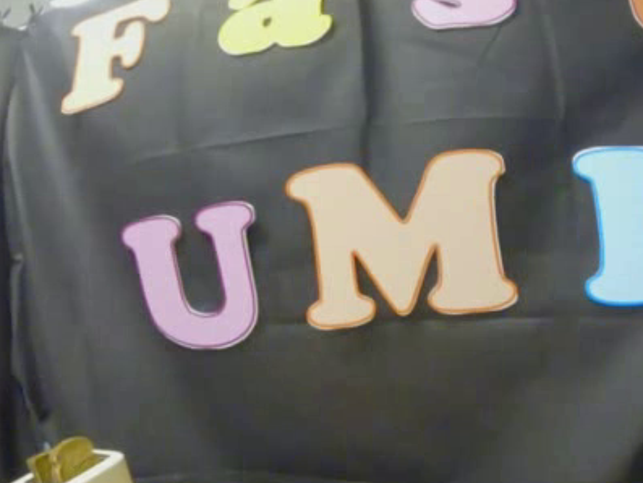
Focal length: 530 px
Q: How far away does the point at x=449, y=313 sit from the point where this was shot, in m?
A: 0.846 m.
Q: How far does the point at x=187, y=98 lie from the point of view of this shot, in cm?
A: 100.8 cm.
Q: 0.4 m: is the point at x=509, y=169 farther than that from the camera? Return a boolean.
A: True
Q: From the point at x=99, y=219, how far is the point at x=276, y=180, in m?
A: 0.417 m.
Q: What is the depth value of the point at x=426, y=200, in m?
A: 0.863 m.
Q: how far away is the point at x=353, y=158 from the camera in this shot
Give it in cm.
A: 89.6 cm.
